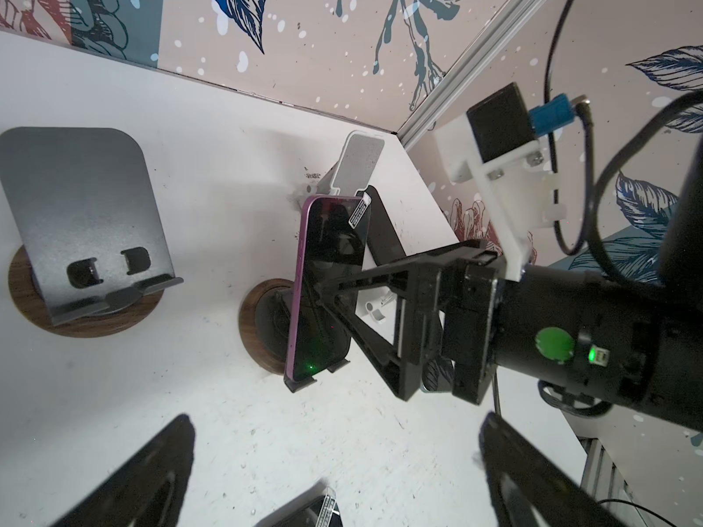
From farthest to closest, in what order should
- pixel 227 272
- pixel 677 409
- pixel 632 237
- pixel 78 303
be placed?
pixel 632 237 > pixel 227 272 > pixel 78 303 > pixel 677 409

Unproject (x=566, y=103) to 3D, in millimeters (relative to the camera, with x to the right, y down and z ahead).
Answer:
(102, -72, 146)

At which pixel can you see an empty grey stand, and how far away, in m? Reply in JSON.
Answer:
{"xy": [80, 218], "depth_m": 0.164}

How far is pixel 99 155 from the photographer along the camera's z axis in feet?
0.554

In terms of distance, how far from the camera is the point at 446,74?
0.672 m

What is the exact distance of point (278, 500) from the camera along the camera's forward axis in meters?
0.229

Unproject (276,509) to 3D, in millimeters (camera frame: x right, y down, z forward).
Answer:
(-58, 174, 225)

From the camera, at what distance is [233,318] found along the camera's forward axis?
27.2cm

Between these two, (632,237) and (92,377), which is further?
(632,237)

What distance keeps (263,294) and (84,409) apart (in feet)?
0.489

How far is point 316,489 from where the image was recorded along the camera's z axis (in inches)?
9.81

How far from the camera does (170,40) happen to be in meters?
0.370

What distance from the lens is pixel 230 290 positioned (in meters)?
0.283

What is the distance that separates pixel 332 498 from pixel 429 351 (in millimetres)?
177

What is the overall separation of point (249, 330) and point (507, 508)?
0.230 m

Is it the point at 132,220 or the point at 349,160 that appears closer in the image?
the point at 132,220

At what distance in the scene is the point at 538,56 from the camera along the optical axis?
1.885 feet

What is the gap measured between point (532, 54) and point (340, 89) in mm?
373
